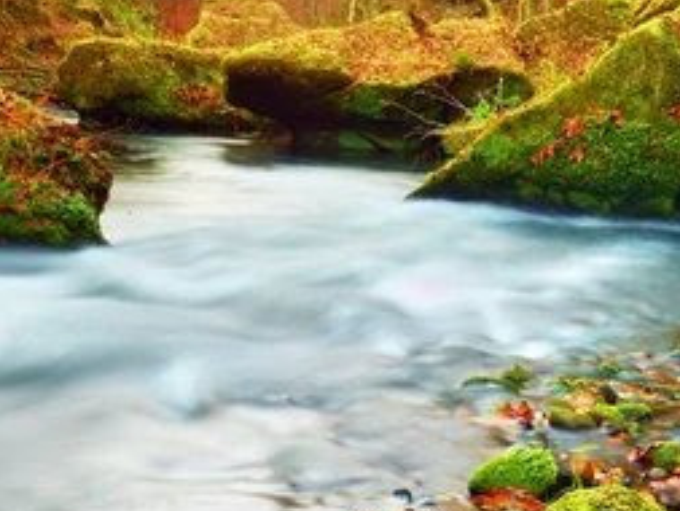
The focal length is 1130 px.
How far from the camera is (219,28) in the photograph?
94.6 feet

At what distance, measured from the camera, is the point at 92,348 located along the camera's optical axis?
808cm

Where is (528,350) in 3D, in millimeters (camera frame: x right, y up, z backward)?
(1383, -706, -8267)

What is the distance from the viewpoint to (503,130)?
13.7m

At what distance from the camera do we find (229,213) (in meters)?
14.1

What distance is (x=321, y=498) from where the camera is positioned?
205 inches

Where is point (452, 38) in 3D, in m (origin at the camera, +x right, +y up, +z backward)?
(1.95, 3.71, -19.93)

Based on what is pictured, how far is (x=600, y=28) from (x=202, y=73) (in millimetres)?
7968

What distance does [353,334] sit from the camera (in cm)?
882

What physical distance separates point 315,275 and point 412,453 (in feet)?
17.1

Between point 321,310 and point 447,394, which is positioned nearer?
point 447,394

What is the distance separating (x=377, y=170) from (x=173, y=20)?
27430mm

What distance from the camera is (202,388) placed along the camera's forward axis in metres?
7.20

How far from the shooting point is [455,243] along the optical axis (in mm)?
12413

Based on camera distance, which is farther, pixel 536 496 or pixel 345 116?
pixel 345 116

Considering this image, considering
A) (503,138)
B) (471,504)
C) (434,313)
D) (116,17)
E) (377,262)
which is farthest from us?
(116,17)

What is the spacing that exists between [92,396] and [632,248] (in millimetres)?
6940

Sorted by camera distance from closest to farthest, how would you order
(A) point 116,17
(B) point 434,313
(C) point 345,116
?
1. (B) point 434,313
2. (C) point 345,116
3. (A) point 116,17

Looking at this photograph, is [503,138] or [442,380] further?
[503,138]

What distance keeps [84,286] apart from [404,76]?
10687 millimetres

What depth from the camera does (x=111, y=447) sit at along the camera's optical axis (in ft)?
19.8

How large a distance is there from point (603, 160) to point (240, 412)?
7565 millimetres

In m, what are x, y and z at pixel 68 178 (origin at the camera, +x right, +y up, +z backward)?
(-2.59, 0.72, -10.83)
